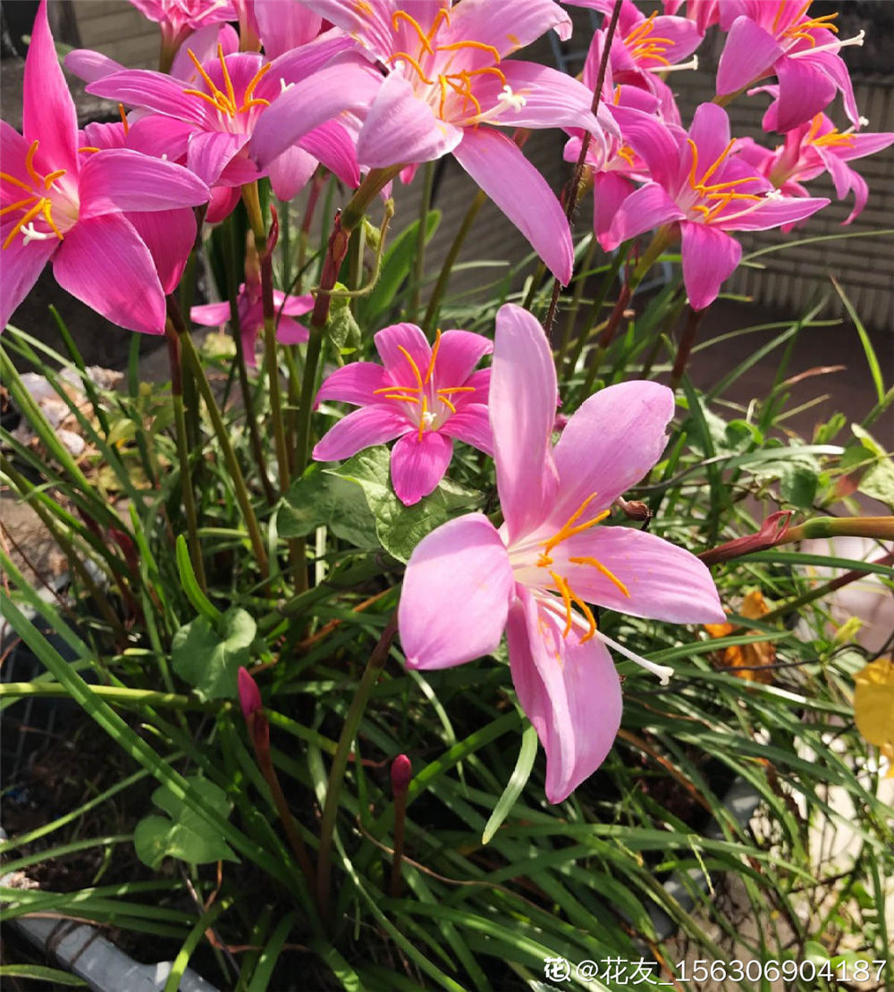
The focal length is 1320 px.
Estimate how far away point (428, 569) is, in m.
0.19
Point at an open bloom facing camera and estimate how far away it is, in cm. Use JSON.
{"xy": [552, 555], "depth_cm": 22.1}
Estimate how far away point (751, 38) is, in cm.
27.2
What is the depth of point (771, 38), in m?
0.27
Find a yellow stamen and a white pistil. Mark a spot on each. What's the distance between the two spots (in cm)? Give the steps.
Yellow stamen: pixel (603, 573), depth ~ 21.6 cm
White pistil: pixel (639, 659), depth ~ 21.7 cm
Offset in the image plane ~ 1.6 cm
Depth offset = 21.7 - 21.6 = 0.1 cm
Straight-line distance = sqrt(offset in the image plane**2 + depth offset**2) = sqrt(1.6**2 + 0.1**2) = 1.6 cm
